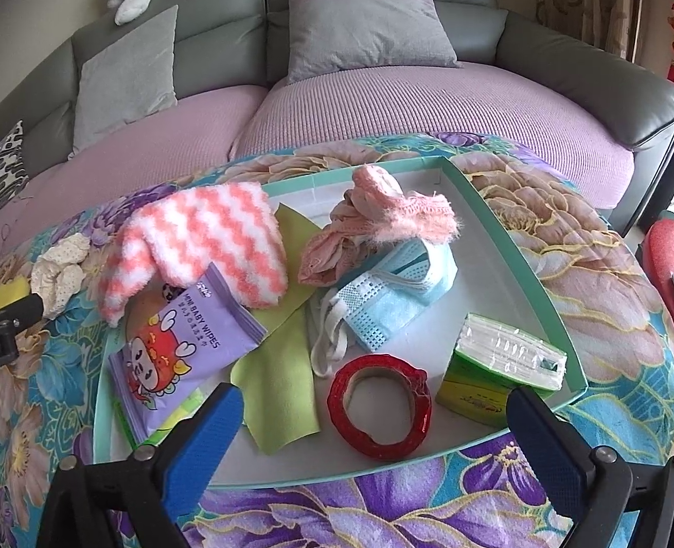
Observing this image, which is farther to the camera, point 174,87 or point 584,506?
point 174,87

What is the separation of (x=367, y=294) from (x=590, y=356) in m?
0.146

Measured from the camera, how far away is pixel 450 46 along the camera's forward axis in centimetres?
59.5

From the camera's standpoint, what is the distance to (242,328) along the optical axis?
16.1cm

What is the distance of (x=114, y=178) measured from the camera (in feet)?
1.458

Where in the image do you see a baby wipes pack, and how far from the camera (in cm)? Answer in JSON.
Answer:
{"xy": [180, 347], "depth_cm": 14.9}

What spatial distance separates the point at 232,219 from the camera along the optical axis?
18.3cm

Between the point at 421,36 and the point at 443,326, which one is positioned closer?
the point at 443,326

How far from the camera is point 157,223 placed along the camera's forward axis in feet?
0.535

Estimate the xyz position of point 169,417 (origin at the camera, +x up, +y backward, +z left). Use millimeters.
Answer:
(-77, -146, 96)

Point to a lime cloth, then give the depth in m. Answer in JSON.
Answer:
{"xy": [278, 377], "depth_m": 0.167}

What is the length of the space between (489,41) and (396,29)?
39.6 centimetres

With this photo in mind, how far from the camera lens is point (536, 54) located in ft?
1.954

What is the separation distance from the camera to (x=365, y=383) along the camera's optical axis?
0.169 m

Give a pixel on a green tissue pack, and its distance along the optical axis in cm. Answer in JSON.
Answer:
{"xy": [499, 362], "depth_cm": 10.3}

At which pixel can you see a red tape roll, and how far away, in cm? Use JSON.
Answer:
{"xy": [378, 405], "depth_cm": 16.0}

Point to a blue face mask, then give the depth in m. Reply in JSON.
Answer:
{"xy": [392, 290], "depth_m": 0.167}

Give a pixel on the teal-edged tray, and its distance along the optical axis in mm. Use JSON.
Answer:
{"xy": [520, 259], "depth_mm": 179}

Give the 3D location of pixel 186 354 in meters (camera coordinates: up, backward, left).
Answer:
(-0.040, -0.148, 0.079)

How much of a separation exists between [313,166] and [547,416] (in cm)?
32.1

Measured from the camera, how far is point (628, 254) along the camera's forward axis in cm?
19.6

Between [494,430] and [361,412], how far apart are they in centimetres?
7.3

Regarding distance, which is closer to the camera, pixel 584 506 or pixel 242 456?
pixel 584 506
